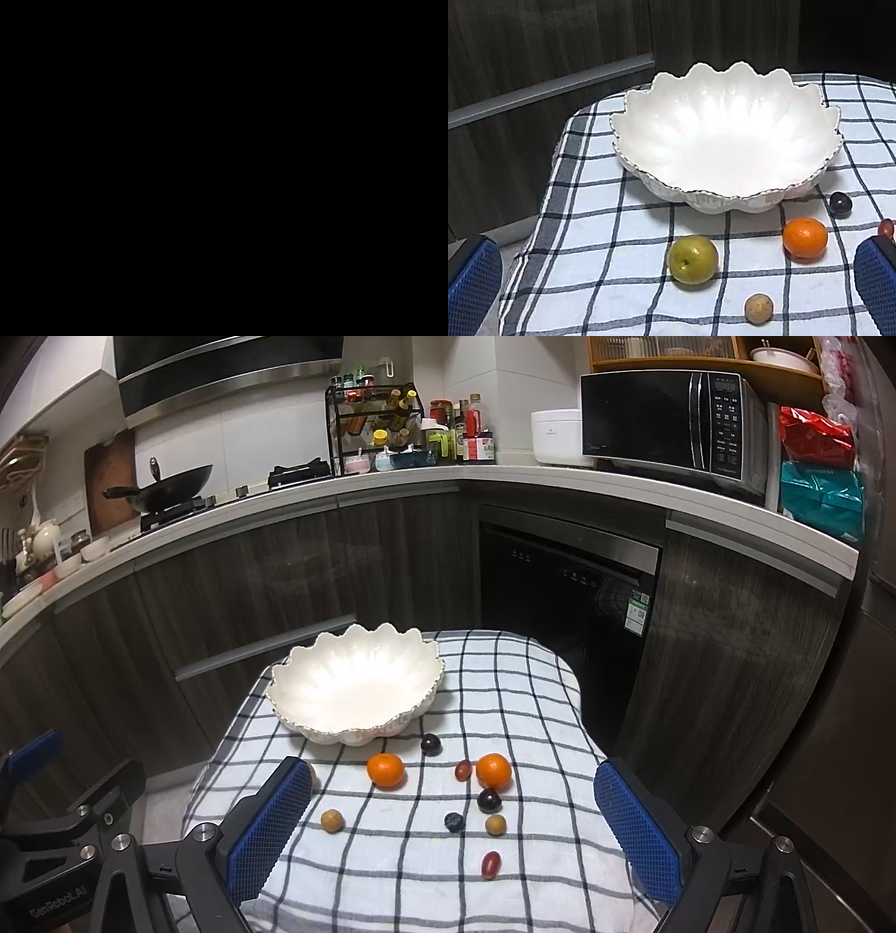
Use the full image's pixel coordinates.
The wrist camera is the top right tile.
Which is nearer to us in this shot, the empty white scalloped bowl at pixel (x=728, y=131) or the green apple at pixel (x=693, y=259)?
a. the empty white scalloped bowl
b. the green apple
b
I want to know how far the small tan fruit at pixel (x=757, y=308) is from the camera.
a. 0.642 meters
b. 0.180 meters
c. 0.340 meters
c
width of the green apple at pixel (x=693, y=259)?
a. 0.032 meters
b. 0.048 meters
b
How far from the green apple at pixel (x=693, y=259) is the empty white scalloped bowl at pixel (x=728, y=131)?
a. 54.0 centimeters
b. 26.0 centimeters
b
